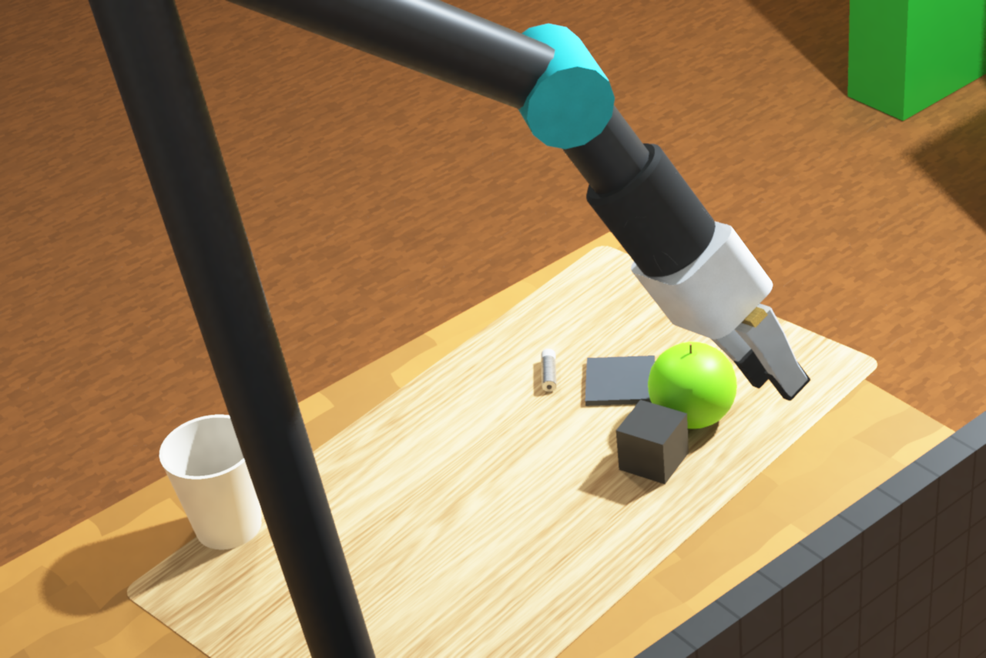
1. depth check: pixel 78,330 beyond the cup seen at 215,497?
Yep.
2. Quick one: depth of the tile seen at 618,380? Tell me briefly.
Approximately 1.7 m.
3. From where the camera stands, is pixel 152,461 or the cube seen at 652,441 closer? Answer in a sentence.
The nearer one is the cube seen at 652,441.
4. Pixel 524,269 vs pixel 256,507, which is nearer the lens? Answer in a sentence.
Pixel 256,507 is closer.
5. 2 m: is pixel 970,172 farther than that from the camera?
Yep.
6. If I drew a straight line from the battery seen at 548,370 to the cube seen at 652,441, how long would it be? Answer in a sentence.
I'd say 0.2 m.
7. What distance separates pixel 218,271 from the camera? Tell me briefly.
Maybe 1.0 m.
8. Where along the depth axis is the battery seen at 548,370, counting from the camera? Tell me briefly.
About 1.7 m.
